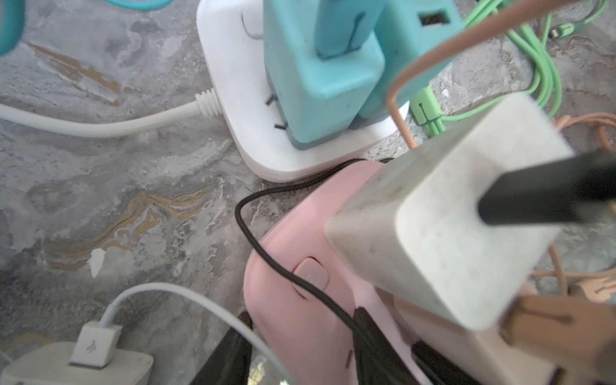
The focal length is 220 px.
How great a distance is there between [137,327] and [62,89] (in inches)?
4.80

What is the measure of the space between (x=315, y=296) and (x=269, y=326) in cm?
2.3

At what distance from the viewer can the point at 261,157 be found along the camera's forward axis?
99 mm

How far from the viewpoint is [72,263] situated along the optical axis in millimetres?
105

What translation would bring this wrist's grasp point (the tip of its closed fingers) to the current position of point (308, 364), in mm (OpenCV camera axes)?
(3, 15, -3)

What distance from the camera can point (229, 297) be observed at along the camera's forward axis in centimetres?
11.7

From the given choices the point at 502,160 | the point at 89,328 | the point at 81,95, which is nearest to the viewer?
the point at 502,160

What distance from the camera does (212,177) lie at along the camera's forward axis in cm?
12.3

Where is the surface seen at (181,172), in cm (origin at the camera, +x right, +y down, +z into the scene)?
(-6.7, -1.3, 12.0)

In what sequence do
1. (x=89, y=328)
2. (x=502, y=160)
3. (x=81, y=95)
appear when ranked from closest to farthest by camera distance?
1. (x=502, y=160)
2. (x=89, y=328)
3. (x=81, y=95)

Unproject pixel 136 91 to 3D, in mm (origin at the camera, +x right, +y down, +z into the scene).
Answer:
(-92, -55, 120)

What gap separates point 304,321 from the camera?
0.306ft

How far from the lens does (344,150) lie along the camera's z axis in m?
0.11

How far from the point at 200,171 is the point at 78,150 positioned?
60mm

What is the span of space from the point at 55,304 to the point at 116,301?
35mm

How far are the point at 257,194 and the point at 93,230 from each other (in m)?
0.08

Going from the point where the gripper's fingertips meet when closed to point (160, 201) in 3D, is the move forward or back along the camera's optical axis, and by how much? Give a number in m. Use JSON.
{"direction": "forward", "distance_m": 0.022}

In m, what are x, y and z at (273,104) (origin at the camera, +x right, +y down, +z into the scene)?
(-0.013, -0.041, 0.102)

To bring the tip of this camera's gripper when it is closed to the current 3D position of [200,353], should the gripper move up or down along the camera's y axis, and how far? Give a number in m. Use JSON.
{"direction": "down", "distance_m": 0.024}

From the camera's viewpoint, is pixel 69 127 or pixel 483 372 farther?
pixel 69 127

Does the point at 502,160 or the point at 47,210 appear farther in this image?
the point at 47,210

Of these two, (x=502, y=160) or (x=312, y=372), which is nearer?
(x=502, y=160)

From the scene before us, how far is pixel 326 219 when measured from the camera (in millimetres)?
100

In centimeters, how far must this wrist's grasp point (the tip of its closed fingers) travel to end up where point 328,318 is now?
1.3

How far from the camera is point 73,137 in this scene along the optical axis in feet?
0.37

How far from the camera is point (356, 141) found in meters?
0.11

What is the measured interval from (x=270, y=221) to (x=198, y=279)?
0.05 meters
